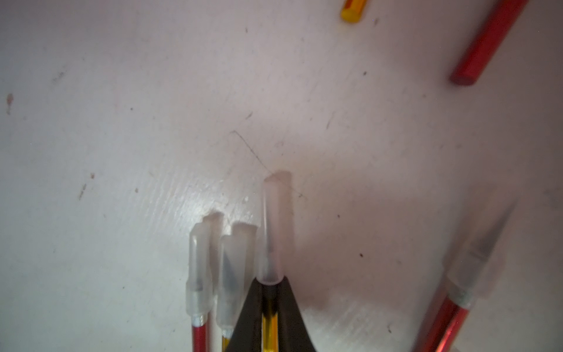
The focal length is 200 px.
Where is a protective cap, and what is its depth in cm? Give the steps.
Location: (198, 284)
Endpoints: (199, 223), (199, 315)
Apparent span = 315 - 223 = 92 px
Real span ≈ 4.3 cm
Distance from the camera = focal length · real span / apparent span = 200 · 4.3 / 92 = 9.3 cm
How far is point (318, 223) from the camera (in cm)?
9.0
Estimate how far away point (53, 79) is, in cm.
9.5
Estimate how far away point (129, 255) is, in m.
0.106
